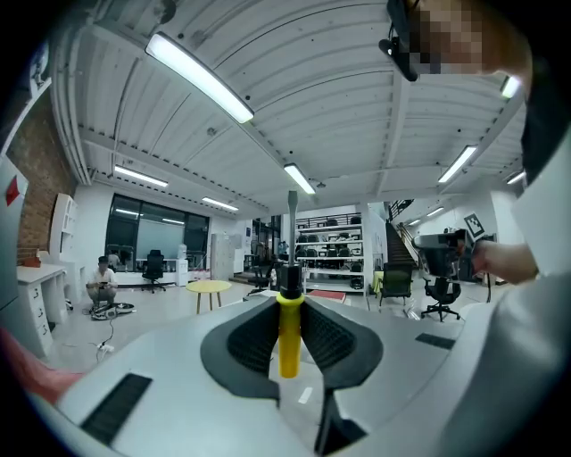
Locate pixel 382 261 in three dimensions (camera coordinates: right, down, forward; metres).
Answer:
(4.056, 1.350, 5.036)

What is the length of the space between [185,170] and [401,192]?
5790mm

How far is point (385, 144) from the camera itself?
5.866 feet

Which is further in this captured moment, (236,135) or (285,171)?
(285,171)

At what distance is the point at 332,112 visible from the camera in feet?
4.564

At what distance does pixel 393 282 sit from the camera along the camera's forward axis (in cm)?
182.3

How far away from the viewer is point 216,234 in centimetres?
472.4

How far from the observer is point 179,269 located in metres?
3.467

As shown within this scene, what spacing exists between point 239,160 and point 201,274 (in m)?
3.953

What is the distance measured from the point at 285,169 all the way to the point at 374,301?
341.7 centimetres

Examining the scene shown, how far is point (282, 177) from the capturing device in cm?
310.7

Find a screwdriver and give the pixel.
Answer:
[287,332]

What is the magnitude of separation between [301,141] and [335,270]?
11.835 ft

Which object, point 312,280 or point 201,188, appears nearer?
point 201,188

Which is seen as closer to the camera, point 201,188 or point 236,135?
point 236,135

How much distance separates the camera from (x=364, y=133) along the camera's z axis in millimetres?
1671

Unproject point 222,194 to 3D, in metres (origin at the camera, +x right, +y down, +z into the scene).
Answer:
(-1.837, -1.003, 3.491)

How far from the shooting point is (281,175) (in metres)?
3.018
